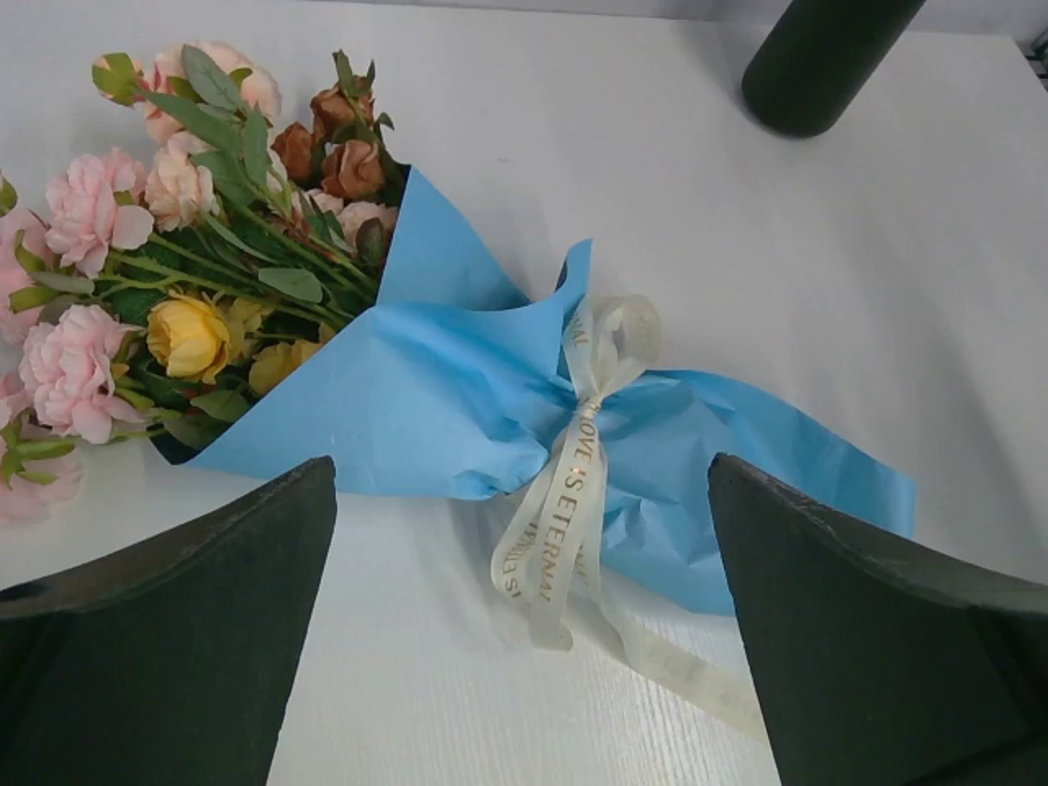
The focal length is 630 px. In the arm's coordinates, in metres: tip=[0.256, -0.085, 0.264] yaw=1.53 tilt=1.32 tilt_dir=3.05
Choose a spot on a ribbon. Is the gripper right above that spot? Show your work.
Ribbon: pixel (551, 541)
Spot straight below the gripper: (454, 595)
Offset right in the image ≈ 0.045 m
Offset up in the image ≈ 0.021 m
Image right, in the arm's axes = (cos(yaw), sin(yaw)) = (cos(1.53), sin(1.53)) = (0.041, 0.999)
Image up, in the arm's axes = (-sin(yaw), cos(yaw)) = (-0.999, 0.041)
Move = offset right × image right + offset up × image up = 0.045 × (0.041, 0.999) + 0.021 × (-0.999, 0.041) = (-0.019, 0.046) m
New position = tip + move = (0.256, -0.085) + (-0.019, 0.046) = (0.237, -0.039) m
Distance to move = √((-0.019)² + 0.046²) = 0.050 m
Lined up (within 0.02 m)? 0.050 ≥ 0.02, so no
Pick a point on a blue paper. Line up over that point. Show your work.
Blue paper: pixel (442, 397)
Spot straight below the gripper: (454, 595)
Offset right in the image ≈ -0.016 m
Offset up in the image ≈ 0.083 m
Image right, in the arm's axes = (cos(yaw), sin(yaw)) = (cos(1.53), sin(1.53)) = (0.041, 0.999)
Image up, in the arm's axes = (-sin(yaw), cos(yaw)) = (-0.999, 0.041)
Move = offset right × image right + offset up × image up = -0.016 × (0.041, 0.999) + 0.083 × (-0.999, 0.041) = (-0.084, -0.013) m
New position = tip + move = (0.256, -0.085) + (-0.084, -0.013) = (0.172, -0.098) m
Distance to move = √((-0.084)² + (-0.013)²) = 0.085 m
Lined up to begin with (within 0.02 m)? 0.085 ≥ 0.02, so no
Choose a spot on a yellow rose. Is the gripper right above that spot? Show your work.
Yellow rose: pixel (187, 339)
Spot straight below the gripper: (454, 595)
Offset right in the image ≈ -0.146 m
Offset up in the image ≈ 0.110 m
Image right, in the arm's axes = (cos(yaw), sin(yaw)) = (cos(1.53), sin(1.53)) = (0.041, 0.999)
Image up, in the arm's axes = (-sin(yaw), cos(yaw)) = (-0.999, 0.041)
Move = offset right × image right + offset up × image up = -0.146 × (0.041, 0.999) + 0.110 × (-0.999, 0.041) = (-0.116, -0.141) m
New position = tip + move = (0.256, -0.085) + (-0.116, -0.141) = (0.140, -0.226) m
Distance to move = √((-0.116)² + (-0.141)²) = 0.183 m
Lined up (within 0.02 m)? 0.183 ≥ 0.02, so no
